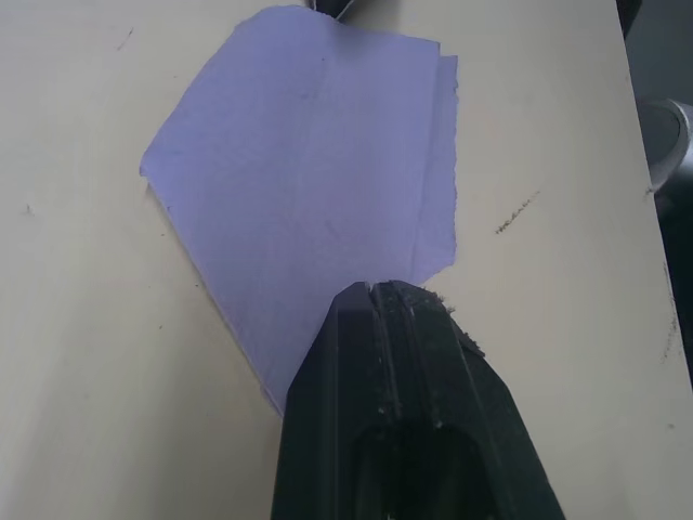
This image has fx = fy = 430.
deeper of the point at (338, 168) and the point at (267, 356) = The point at (338, 168).
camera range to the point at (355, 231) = 4.2 inches.
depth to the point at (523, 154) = 5.1 inches.
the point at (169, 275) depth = 4.1 inches.
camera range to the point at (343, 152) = 4.7 inches.
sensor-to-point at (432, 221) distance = 4.4 inches.
